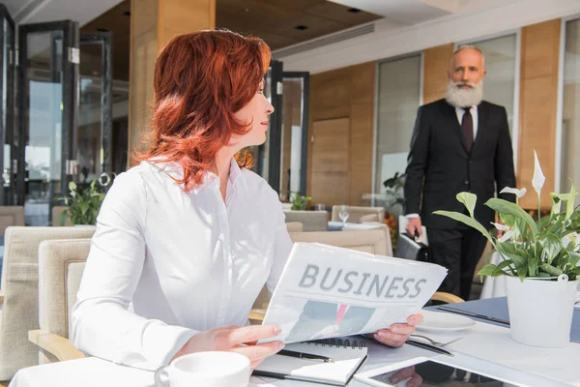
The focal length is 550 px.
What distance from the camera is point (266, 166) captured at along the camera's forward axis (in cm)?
638

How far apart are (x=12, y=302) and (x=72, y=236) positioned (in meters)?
0.26

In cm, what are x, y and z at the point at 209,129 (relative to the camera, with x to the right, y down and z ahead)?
(-16, -13, 110)

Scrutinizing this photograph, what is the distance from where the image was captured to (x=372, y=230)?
1928 millimetres

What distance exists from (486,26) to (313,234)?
5.22 m

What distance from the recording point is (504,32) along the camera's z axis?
6027 mm

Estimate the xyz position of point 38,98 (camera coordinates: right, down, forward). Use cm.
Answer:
(-253, -96, 549)

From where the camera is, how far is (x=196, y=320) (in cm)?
105

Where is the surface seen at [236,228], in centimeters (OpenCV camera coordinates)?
(-11, 7, 113)

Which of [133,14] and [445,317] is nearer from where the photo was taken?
[445,317]

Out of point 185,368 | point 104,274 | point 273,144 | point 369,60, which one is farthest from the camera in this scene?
point 369,60

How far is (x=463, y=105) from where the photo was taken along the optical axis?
2.75m

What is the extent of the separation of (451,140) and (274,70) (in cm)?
392

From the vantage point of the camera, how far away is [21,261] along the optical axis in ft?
5.11

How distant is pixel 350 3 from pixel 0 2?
12.4 ft

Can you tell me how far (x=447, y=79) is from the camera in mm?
6637

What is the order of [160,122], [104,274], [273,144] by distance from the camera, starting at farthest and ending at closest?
[273,144], [160,122], [104,274]

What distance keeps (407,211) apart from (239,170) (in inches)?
63.5

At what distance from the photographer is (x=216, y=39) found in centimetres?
110

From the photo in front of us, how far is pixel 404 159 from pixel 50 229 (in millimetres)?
5966

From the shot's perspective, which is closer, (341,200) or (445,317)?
(445,317)

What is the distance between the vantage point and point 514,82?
602 centimetres

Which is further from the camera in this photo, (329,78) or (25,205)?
(329,78)
